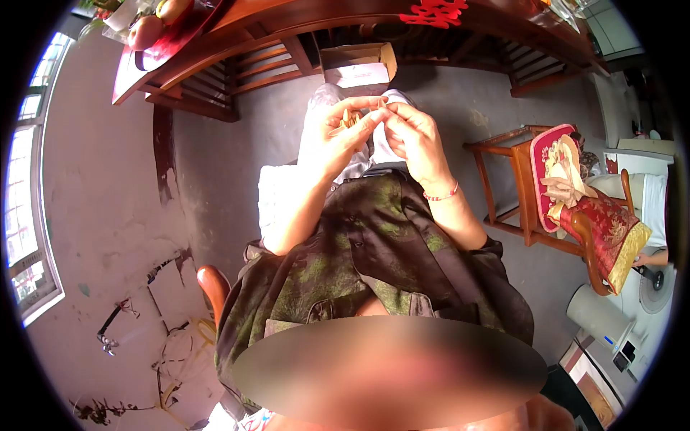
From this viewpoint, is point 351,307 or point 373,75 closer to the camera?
point 351,307

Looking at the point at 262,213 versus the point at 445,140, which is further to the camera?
the point at 445,140

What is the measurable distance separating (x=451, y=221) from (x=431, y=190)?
65 mm

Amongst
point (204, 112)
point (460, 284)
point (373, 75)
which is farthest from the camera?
point (204, 112)

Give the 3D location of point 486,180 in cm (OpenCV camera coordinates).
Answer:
(65.7, -15.3, 87.6)

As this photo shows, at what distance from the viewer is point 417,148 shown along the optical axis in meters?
0.252

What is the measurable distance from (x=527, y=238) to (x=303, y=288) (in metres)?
0.849

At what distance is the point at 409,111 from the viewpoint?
0.258 m

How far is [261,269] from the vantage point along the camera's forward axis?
31.0 cm

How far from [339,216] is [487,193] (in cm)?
84.4

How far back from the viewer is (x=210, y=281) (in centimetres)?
37.7

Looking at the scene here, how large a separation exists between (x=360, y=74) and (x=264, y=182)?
54.5 centimetres

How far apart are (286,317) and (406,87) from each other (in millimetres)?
1052

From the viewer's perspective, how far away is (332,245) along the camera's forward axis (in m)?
0.318

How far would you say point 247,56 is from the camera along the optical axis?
2.875 feet

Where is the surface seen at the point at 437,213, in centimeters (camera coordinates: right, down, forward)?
(14.4, 0.1, 32.5)

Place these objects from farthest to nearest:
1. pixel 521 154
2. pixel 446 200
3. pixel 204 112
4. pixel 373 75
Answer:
pixel 204 112 → pixel 373 75 → pixel 521 154 → pixel 446 200

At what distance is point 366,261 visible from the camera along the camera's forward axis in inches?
10.85

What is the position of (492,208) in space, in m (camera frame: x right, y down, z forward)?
(0.716, -0.022, 0.903)

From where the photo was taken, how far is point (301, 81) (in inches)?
38.94

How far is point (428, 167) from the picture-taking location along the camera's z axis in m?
0.258

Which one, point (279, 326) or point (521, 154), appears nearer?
point (279, 326)

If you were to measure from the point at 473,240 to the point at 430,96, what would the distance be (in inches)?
35.03
